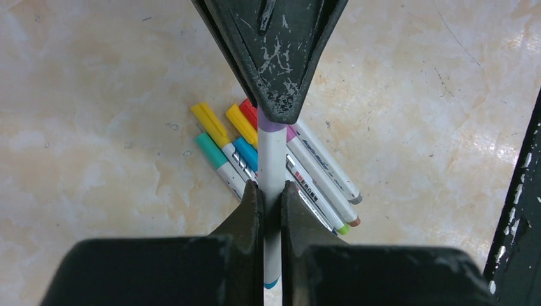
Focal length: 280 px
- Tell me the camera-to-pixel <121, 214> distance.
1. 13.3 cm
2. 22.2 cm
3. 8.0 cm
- 2
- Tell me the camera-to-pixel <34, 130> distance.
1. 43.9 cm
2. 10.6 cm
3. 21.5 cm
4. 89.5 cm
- 3
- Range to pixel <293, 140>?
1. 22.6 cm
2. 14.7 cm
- 1
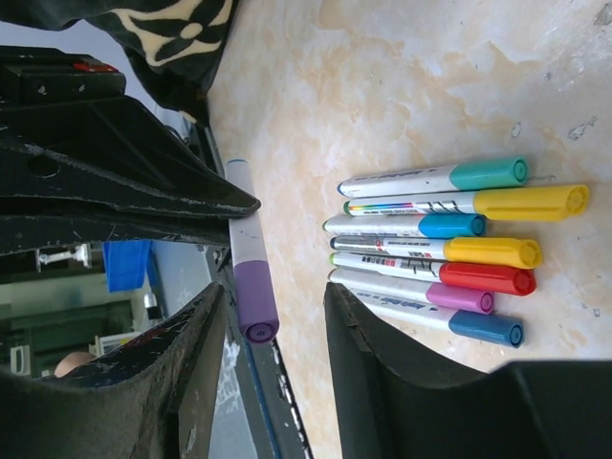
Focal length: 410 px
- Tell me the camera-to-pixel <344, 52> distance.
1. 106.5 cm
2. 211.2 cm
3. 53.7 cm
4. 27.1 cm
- 4
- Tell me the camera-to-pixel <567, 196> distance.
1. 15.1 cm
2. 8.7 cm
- 1
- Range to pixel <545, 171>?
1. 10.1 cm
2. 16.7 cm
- 2
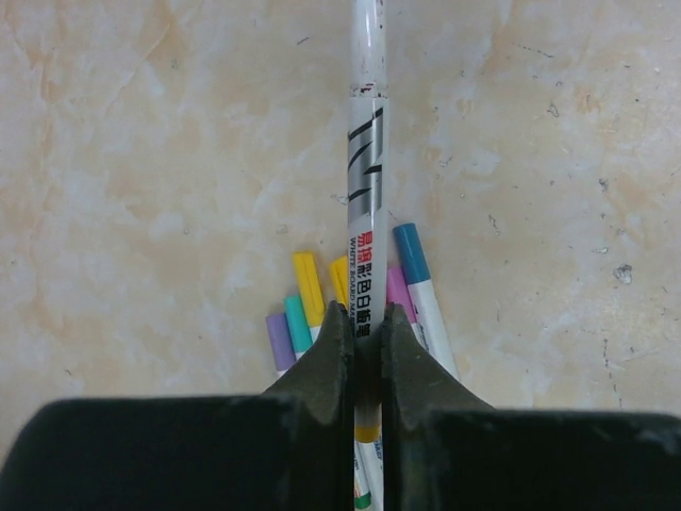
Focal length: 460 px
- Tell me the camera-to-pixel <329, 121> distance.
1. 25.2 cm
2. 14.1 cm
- 1
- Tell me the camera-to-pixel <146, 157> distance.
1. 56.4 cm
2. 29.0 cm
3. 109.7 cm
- 2
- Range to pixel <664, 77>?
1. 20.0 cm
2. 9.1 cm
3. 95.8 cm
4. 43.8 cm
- 1
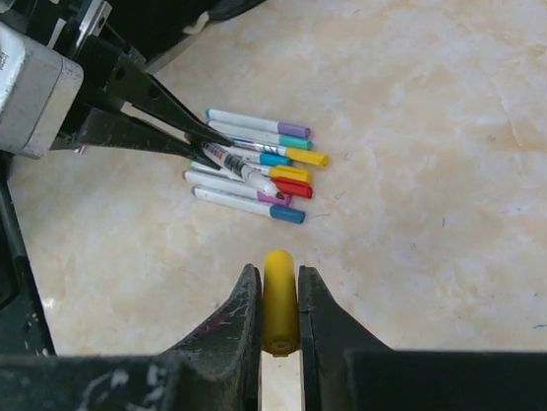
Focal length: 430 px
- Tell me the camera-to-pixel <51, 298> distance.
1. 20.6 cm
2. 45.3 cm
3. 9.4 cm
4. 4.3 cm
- 2
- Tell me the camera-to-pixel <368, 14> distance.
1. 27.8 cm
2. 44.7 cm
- 2
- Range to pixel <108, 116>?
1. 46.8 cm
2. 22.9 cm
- 2
